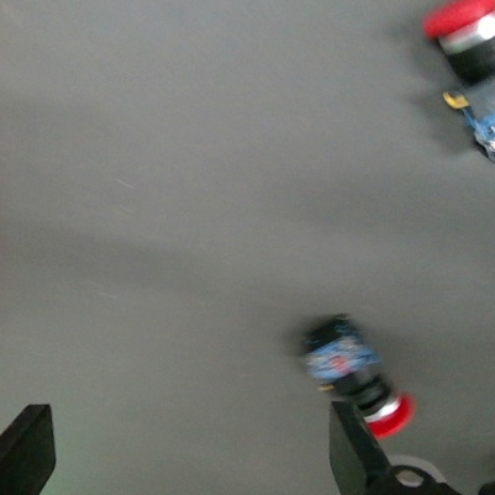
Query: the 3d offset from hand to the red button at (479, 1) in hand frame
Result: 0.124 m right, 0.170 m up, 0.062 m forward
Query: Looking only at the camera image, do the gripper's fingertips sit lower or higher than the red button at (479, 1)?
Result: lower
